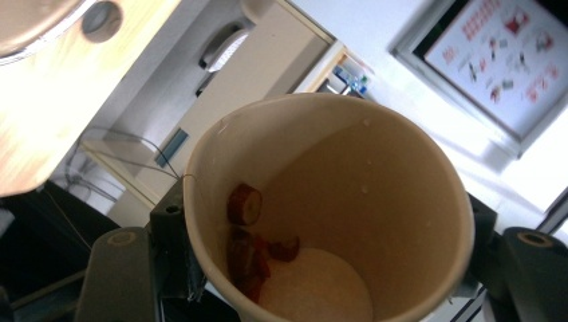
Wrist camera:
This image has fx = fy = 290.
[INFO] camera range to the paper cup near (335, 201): 13.5 cm
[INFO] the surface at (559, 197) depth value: 146.5 cm
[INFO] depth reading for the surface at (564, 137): 139.6 cm
